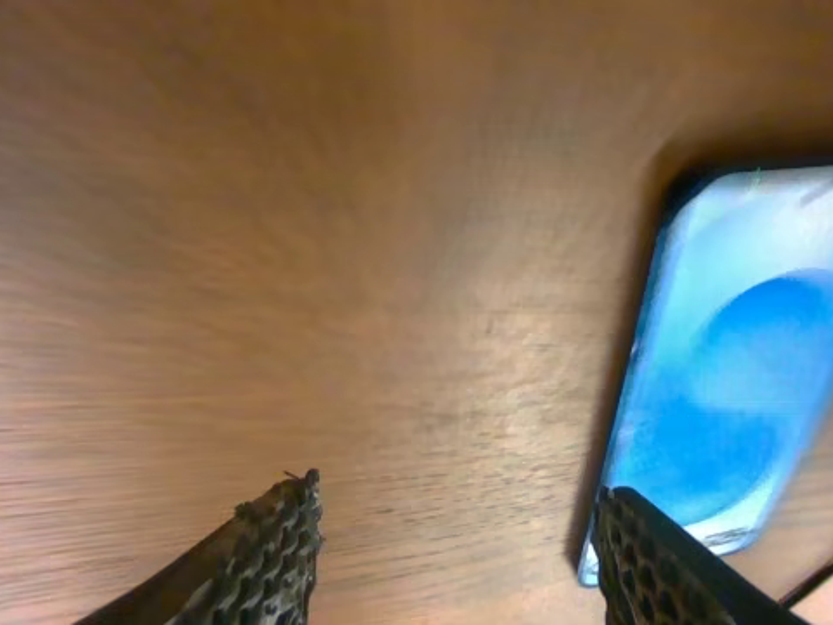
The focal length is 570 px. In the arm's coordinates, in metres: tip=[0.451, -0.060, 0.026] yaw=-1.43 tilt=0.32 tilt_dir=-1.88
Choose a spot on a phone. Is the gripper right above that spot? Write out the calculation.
Phone: at (788, 243)
Where the gripper would land: (415, 373)
Offset right in the picture ~ 0.080 m
Offset up in the picture ~ 0.028 m
Picture right, in the arm's axes = (cos(yaw), sin(yaw)) = (cos(-1.43), sin(-1.43)) = (0.140, -0.990)
Picture up, in the arm's axes = (-sin(yaw), cos(yaw)) = (0.990, 0.140)
Move = offset right * picture right + offset up * picture up = 0.080 * (0.140, -0.990) + 0.028 * (0.990, 0.140) = (0.039, -0.075) m
New position = tip + move = (0.451, -0.060) + (0.039, -0.075) = (0.490, -0.135) m
Length of the move = sqrt(0.039**2 + (-0.075)**2) = 0.085 m
Lined up (within 0.02 m)? 0.085 >= 0.02, so no
